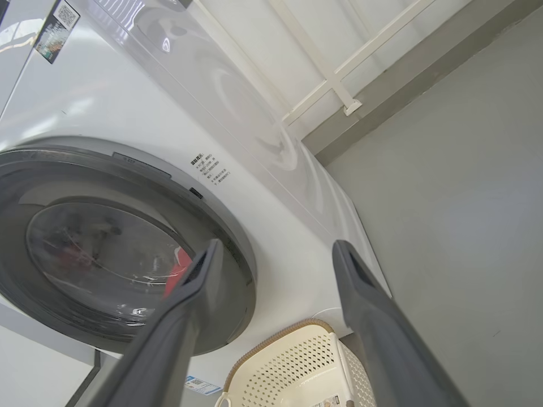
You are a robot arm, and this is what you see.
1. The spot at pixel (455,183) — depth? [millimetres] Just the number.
681
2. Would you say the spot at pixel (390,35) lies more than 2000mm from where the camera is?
No.
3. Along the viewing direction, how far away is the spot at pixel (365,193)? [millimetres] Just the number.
913
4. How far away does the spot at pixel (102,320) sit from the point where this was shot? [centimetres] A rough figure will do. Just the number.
55
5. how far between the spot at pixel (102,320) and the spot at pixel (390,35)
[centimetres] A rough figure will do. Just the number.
131
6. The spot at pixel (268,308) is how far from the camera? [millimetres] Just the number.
530
